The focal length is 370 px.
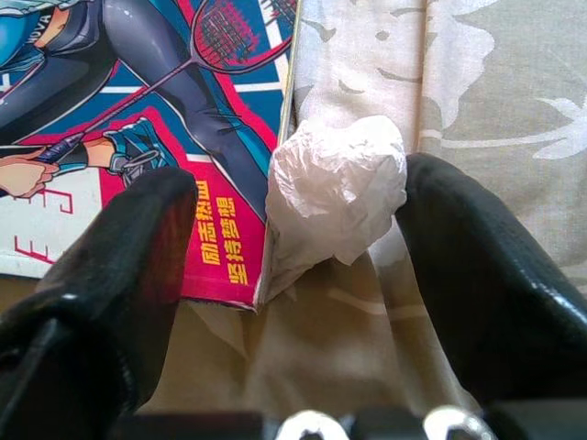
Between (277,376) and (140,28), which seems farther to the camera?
(140,28)

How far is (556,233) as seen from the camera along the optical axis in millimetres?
112

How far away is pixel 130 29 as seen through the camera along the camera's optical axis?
14.2cm

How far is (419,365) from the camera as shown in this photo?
0.351 feet

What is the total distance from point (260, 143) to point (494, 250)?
3.22 inches

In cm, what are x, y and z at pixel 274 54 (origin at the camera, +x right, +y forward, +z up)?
(-0.7, 12.9, 5.7)

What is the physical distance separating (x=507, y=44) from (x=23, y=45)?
188mm

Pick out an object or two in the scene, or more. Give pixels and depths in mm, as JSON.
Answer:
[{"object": "crumpled white tissue", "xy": [337, 189], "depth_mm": 86}, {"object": "comic book", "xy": [146, 120], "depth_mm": 132}]

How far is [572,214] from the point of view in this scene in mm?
113

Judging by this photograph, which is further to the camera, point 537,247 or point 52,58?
point 52,58

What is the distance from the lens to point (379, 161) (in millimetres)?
83

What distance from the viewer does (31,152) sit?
13.6 centimetres

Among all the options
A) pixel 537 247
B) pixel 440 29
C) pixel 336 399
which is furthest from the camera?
pixel 440 29

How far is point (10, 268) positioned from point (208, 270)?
71 mm

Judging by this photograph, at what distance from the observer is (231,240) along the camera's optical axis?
4.53 inches

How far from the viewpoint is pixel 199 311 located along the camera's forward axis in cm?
12.5

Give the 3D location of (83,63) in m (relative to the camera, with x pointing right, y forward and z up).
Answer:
(-0.082, 0.142, 0.060)

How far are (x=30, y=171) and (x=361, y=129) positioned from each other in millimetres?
121
